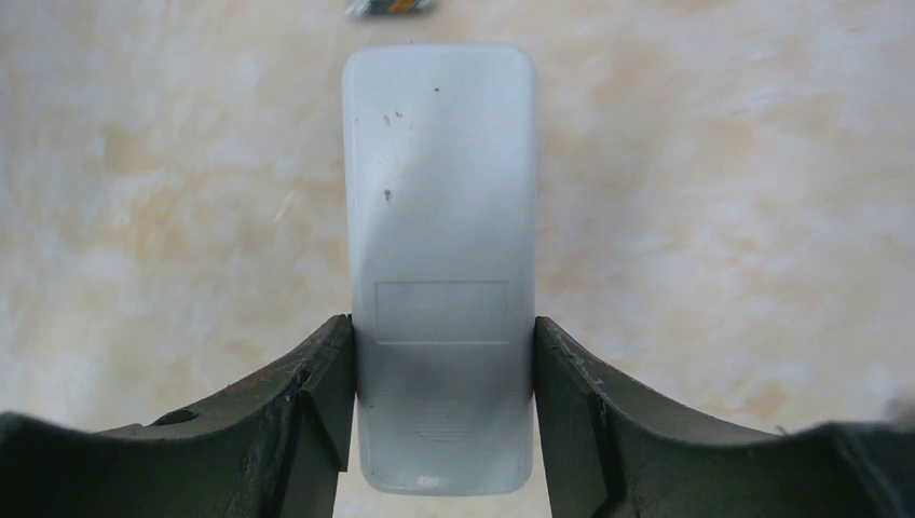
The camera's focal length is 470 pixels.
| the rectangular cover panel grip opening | 0.7 inches. |
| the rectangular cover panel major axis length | 1.4 inches. |
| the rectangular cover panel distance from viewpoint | 5.1 inches. |
